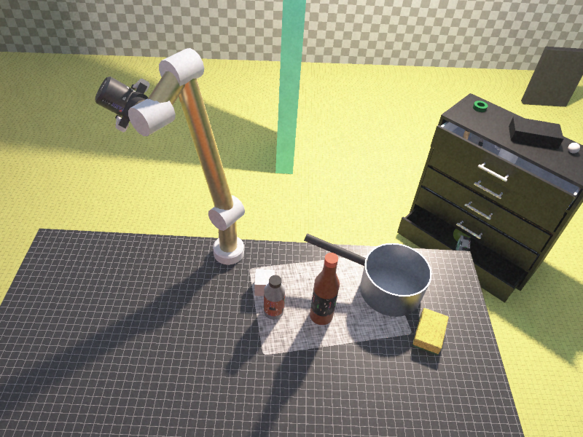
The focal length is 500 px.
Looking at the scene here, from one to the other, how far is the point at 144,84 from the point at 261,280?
55.9 cm

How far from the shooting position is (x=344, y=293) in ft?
4.345

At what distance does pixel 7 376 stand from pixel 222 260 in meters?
0.562

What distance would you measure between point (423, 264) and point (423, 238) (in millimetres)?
1022

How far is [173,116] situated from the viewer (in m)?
1.038

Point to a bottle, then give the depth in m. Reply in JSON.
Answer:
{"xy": [274, 298], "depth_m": 1.190}

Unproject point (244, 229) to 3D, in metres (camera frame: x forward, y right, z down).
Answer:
(2.379, -0.224, 0.050)

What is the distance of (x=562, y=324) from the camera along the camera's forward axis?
210.6cm

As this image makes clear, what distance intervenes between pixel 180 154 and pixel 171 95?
1750mm

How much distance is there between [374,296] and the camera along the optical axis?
1.260m

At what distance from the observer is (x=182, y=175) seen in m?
2.614

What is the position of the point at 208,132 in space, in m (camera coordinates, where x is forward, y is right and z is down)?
(1.128, -0.187, -0.196)

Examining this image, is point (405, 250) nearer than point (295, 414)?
No

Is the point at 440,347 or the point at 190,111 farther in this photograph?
the point at 440,347

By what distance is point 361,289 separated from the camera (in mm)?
1317

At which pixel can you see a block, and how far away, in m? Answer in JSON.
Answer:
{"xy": [262, 280], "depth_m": 1.276}

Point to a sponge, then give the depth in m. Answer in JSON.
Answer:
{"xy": [430, 331], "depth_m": 1.218}

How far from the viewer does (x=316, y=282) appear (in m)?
1.162

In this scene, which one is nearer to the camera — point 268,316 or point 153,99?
point 153,99

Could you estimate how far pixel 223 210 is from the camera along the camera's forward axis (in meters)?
1.240
